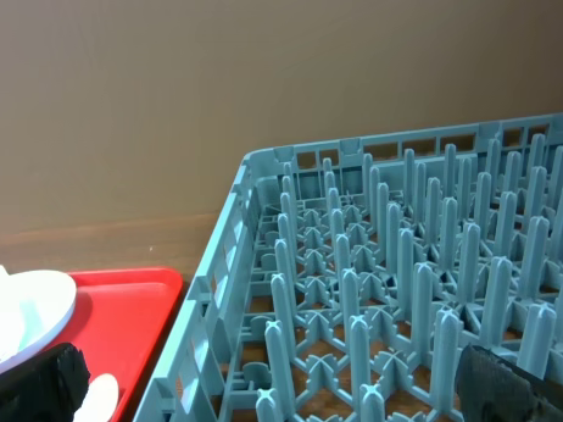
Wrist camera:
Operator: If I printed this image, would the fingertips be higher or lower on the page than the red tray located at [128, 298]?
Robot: lower
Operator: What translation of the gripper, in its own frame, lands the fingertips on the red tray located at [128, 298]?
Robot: 164 mm left, 202 mm down, 304 mm forward
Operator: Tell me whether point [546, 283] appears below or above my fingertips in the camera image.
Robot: above
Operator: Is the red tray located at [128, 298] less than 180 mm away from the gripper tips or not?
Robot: no
